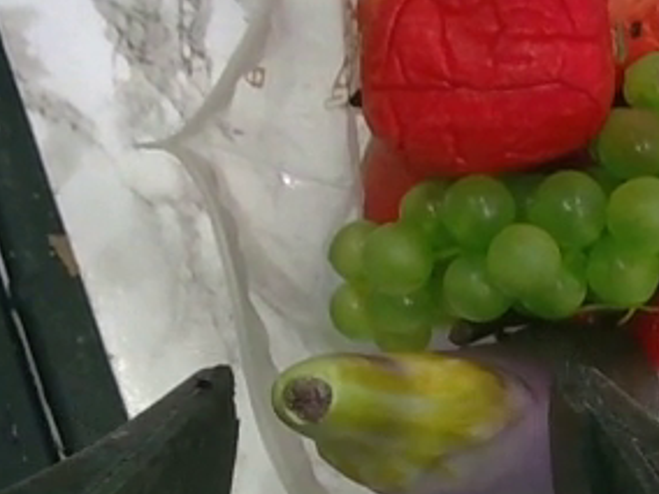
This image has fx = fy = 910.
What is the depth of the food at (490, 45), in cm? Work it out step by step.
True size ≈ 6.1 cm
Endpoints: (360, 53), (613, 39)
Size in the image = √((613 - 360)² + (53 - 39)²) = 253 px
Distance = focal length · true size / size in the image = 910 · 6.1 / 253 = 21.9 cm
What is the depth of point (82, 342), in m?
0.36
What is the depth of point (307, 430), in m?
0.13
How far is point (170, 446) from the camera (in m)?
0.11
